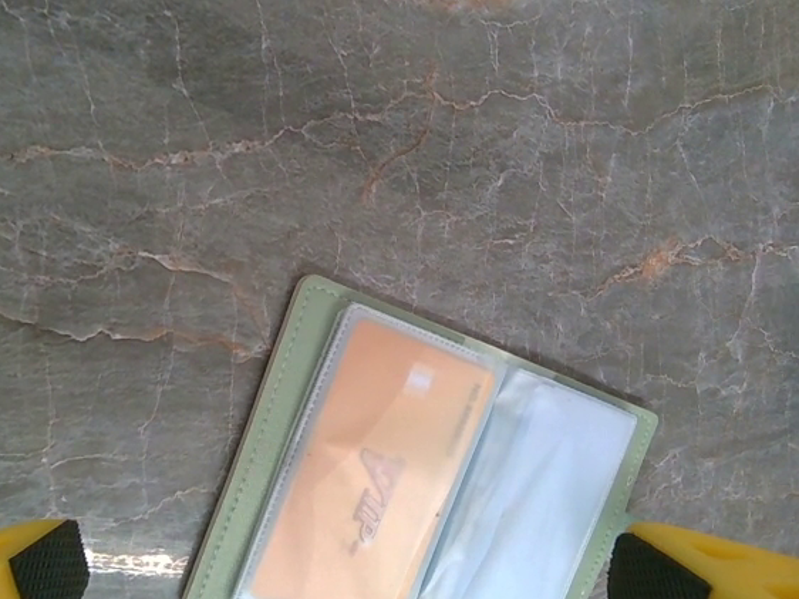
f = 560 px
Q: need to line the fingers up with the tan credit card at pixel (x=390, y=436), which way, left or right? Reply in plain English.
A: The tan credit card at pixel (x=390, y=436) is positioned to the gripper's right.
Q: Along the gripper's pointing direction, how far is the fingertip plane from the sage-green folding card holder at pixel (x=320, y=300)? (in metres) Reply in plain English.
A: Moving straight along its axis, the tool tip reaches the level of the sage-green folding card holder at pixel (x=320, y=300) after 0.078 m.
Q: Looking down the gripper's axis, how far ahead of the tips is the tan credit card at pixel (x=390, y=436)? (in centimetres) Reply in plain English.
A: Looking down the gripper's axis, the fingertips are behind the tan credit card at pixel (x=390, y=436) by 7.5 cm.
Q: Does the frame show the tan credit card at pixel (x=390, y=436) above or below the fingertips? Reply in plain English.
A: In the frame, the tan credit card at pixel (x=390, y=436) is above the fingertips.
